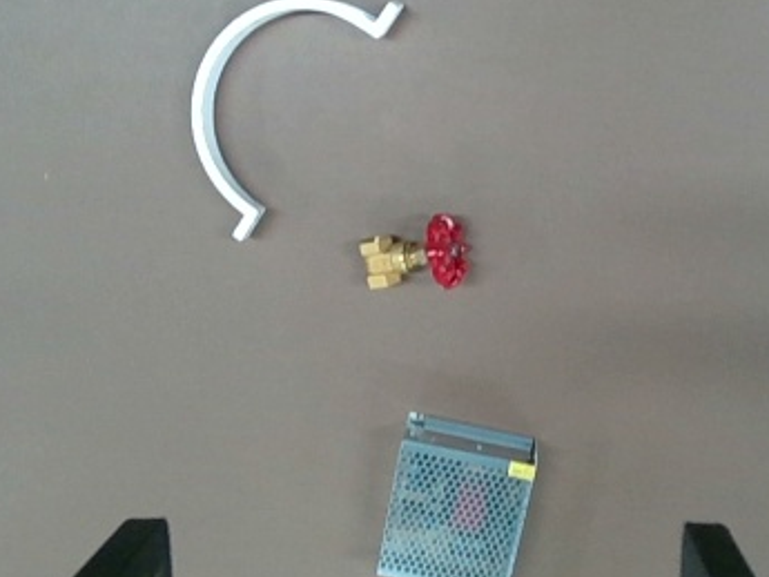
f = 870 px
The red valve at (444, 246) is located 0.427 m from the end effector's fingertips.
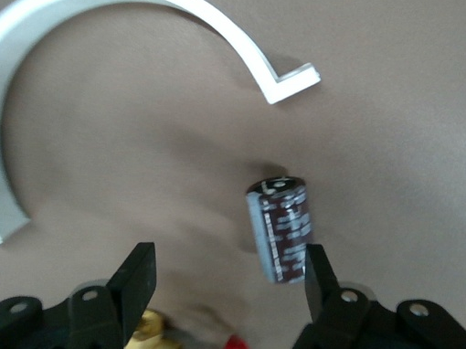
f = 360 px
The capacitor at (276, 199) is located 0.040 m from the end effector's fingertips.
